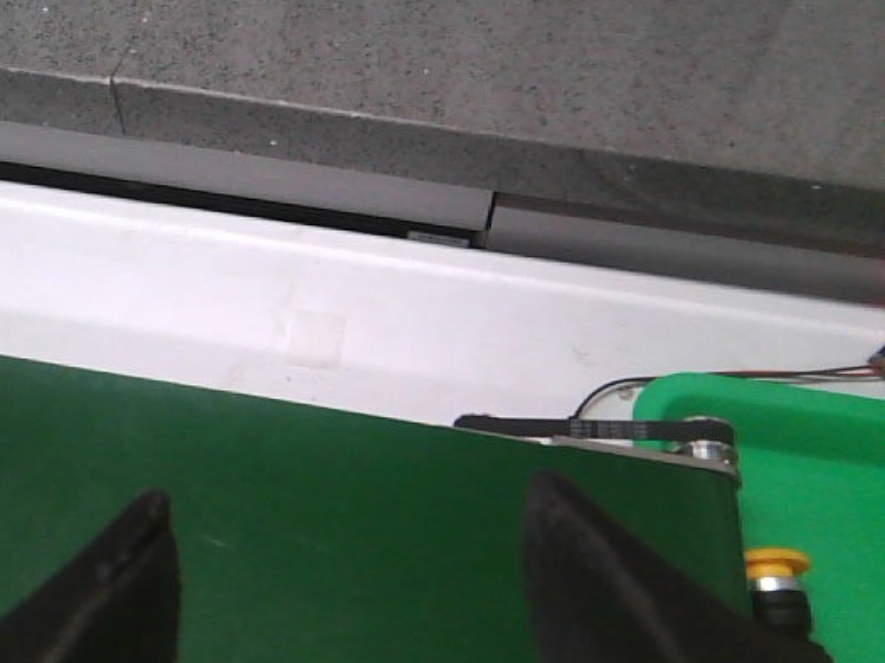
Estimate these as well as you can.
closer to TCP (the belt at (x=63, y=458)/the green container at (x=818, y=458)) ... the belt
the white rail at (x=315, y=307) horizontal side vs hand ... left
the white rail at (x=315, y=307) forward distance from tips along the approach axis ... 34.1 cm
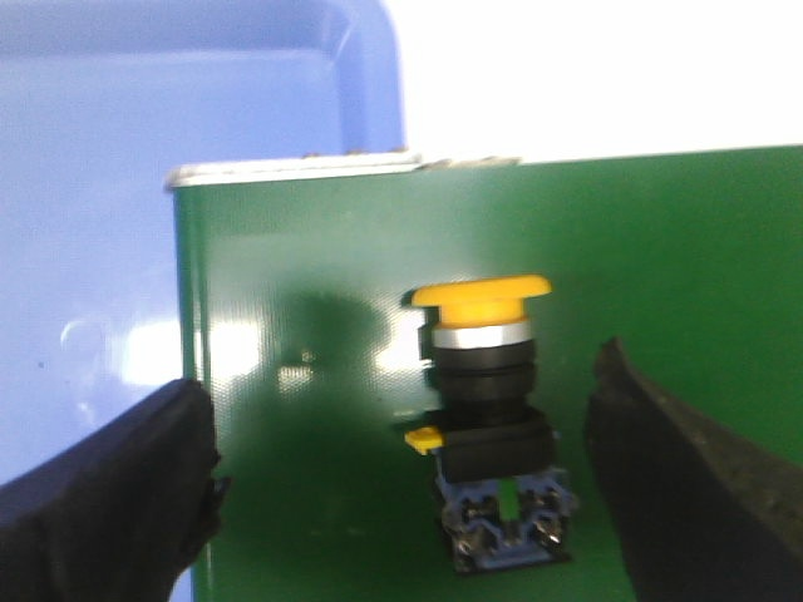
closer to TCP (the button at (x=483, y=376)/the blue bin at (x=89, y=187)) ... the button
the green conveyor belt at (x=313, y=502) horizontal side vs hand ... left
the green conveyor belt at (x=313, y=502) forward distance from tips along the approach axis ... 4.0 cm
